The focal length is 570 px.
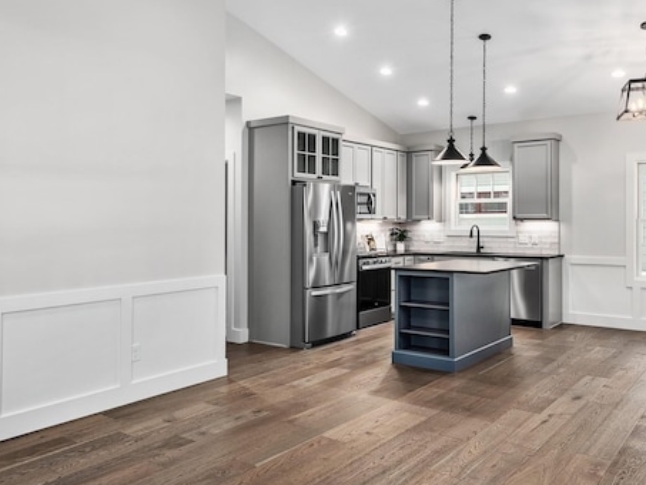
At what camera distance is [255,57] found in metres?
6.02

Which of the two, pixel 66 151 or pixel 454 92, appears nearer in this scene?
pixel 66 151

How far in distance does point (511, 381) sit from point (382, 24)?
355 centimetres

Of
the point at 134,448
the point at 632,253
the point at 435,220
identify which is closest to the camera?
the point at 134,448

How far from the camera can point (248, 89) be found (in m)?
5.94

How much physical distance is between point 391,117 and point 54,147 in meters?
5.18

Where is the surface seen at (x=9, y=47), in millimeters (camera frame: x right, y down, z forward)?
(-1850, -1153, 3389)

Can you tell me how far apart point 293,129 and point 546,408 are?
3.44m

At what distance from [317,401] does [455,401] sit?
0.98 metres

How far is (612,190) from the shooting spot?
674 cm

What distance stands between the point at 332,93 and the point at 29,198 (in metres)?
4.44

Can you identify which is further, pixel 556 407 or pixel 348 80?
pixel 348 80

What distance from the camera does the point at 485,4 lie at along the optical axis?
488 cm

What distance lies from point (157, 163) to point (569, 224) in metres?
5.21

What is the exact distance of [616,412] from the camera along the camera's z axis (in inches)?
148

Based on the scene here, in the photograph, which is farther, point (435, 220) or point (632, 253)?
point (435, 220)

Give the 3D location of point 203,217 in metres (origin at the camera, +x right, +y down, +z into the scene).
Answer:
(-0.95, -0.20, 4.55)

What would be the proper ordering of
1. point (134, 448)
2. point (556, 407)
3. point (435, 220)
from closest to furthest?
point (134, 448) < point (556, 407) < point (435, 220)

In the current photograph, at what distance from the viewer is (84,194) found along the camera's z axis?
12.4 ft

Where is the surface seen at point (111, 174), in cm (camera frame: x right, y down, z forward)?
(-144, -47, 392)

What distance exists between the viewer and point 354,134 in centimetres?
738

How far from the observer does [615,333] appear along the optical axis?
21.4 feet

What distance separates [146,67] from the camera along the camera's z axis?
4.11 meters
